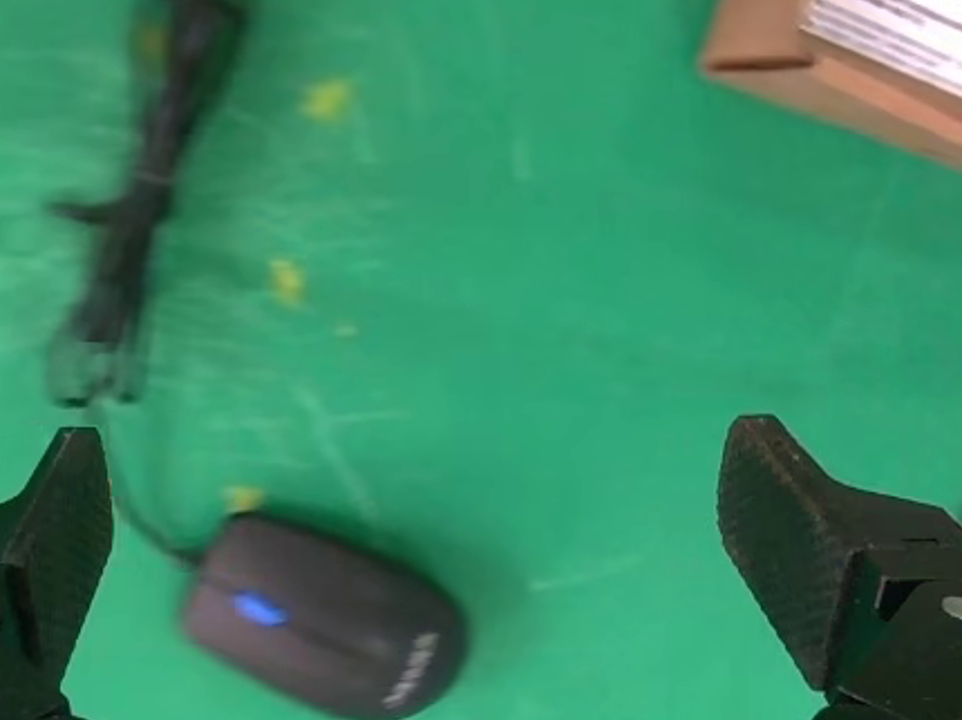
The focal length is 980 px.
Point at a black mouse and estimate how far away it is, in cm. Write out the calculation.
Position in the image: (307, 611)
Opposite edges: (200, 572), (455, 674)
Apparent span = sqrt((455 - 200)^2 + (674 - 572)^2) = 275 px
Physical span ≈ 10.0 cm
Depth = focal length * physical span / apparent span = 980 * 10.0 / 275 = 35.6 cm
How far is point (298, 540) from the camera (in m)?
0.34
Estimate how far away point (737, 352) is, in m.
0.38
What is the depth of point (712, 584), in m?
0.40
